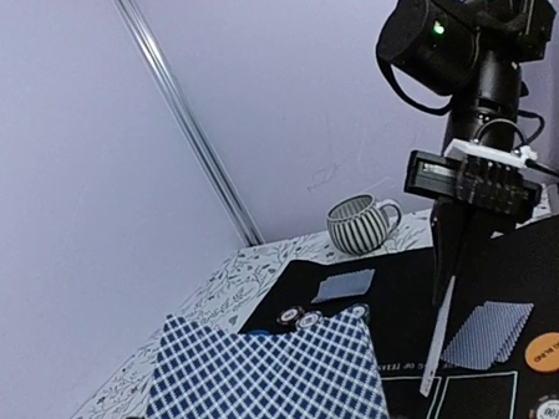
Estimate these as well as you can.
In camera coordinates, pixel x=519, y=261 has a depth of 18.3in.
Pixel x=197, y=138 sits 38.6in from the camera.
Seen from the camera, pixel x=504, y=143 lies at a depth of 11.1in.
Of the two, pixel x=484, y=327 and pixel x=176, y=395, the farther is pixel x=484, y=327.
